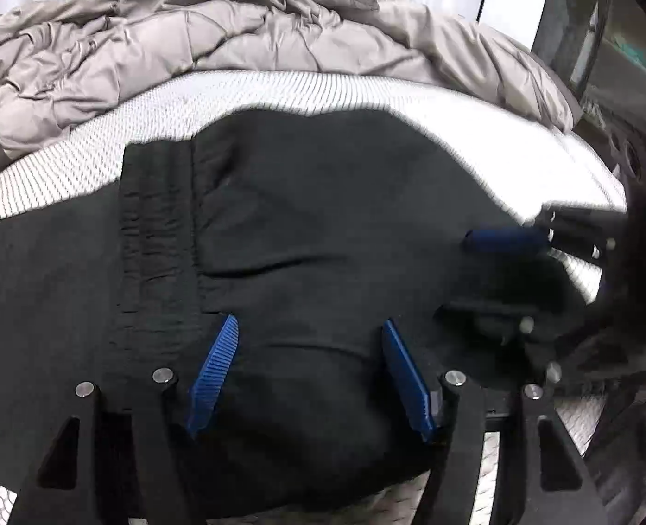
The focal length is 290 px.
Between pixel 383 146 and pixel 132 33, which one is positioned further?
pixel 132 33

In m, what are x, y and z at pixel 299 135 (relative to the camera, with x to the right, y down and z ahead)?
(-0.018, -0.099, 0.208)

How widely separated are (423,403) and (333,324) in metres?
0.076

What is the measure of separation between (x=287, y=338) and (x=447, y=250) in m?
0.125

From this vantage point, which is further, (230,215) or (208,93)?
(208,93)

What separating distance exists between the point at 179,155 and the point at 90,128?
30.1 centimetres

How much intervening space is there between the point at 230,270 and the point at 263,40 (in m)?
0.533

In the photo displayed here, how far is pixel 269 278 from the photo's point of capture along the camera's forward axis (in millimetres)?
153

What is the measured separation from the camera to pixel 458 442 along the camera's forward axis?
0.052 m

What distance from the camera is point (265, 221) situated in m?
0.170

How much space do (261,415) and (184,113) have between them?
38.4cm

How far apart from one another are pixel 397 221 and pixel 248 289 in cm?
11.0

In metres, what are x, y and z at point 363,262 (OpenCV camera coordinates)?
(0.024, 0.000, 0.171)

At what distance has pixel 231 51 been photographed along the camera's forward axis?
1.379 ft

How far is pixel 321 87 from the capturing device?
42.7cm

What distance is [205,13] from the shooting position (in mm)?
378

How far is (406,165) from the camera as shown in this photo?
22.0cm

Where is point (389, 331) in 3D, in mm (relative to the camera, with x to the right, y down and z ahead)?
(28, 29, 114)

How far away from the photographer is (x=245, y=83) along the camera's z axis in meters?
0.404

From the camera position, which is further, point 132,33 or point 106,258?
point 132,33

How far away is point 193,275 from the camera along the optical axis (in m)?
0.145

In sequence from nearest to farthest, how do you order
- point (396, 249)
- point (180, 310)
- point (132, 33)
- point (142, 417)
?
point (142, 417)
point (180, 310)
point (396, 249)
point (132, 33)

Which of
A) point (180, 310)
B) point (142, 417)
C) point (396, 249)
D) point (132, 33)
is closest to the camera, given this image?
point (142, 417)
